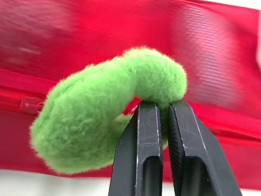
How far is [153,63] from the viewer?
0.259ft

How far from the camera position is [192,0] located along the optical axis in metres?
0.213

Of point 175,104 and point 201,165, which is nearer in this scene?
point 201,165

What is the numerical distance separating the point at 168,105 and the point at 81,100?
36 millimetres

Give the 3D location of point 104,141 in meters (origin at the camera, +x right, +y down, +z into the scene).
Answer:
(-0.010, 0.017, 0.076)

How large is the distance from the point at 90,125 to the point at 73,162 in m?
0.018

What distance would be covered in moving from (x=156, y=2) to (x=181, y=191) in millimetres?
190

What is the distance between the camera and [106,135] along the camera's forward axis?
0.075 metres

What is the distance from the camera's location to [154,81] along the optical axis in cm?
7.7

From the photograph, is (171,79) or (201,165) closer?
(201,165)

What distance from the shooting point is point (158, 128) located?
6.6 cm

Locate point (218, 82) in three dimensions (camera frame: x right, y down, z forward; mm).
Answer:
(82, -15, 168)

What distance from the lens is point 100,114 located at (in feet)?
0.228

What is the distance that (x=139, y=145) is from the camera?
6.1 centimetres

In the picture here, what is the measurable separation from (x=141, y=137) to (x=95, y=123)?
1.9cm

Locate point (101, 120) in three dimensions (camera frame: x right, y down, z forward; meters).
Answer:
(-0.011, 0.008, 0.071)

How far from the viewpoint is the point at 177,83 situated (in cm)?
8.2

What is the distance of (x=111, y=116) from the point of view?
0.074 metres

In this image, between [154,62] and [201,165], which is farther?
[154,62]

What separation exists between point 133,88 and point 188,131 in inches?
1.10
